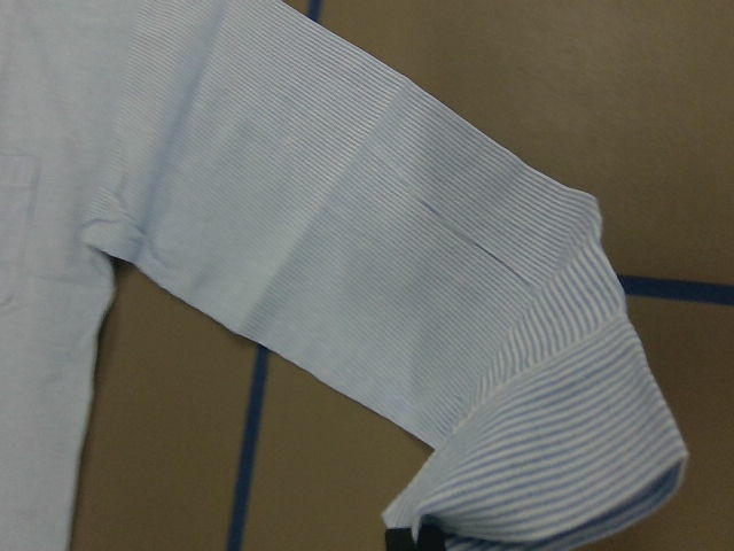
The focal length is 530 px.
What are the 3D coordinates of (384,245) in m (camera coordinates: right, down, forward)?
(0.009, -0.017, 0.304)

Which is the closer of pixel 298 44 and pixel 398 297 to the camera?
pixel 398 297

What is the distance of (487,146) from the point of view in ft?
0.97

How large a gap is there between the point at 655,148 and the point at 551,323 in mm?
124

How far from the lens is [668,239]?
10.52 inches

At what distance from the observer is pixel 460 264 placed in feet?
0.96

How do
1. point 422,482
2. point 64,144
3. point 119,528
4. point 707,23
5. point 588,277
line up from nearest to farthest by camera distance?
point 422,482 < point 588,277 < point 707,23 < point 119,528 < point 64,144

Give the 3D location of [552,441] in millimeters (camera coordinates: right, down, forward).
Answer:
(56, 51, 163)

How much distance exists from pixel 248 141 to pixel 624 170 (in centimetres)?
21.9

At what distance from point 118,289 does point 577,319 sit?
0.28 metres

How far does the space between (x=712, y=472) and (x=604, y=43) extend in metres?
0.23

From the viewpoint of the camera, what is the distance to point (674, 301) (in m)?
0.26

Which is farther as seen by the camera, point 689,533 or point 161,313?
point 161,313

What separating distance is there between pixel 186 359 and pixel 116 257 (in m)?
0.09

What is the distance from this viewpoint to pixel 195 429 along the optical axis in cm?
32.0

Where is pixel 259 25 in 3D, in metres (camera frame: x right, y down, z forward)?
(-0.071, -0.162, 0.345)

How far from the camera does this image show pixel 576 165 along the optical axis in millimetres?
284

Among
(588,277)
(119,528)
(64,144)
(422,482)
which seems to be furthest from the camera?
(64,144)

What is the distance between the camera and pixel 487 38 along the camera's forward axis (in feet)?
1.01

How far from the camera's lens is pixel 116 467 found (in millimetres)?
330

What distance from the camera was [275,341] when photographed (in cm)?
31.4

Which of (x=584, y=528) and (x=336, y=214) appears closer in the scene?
(x=584, y=528)

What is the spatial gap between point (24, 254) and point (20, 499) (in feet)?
0.54
